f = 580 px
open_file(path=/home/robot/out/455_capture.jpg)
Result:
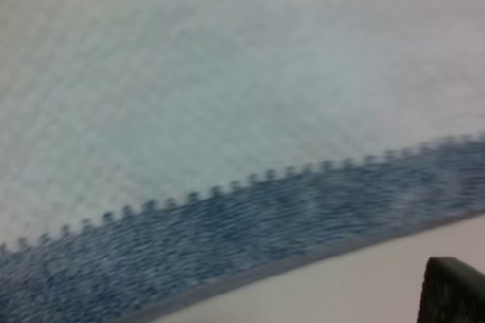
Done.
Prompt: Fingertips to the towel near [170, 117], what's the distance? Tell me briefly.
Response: 0.111 metres in a straight line.

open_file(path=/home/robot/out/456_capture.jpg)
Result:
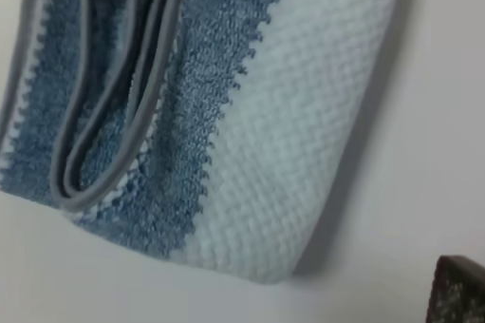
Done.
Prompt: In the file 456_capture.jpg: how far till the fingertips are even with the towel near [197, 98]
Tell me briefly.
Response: 0.165 metres in the pointing direction.

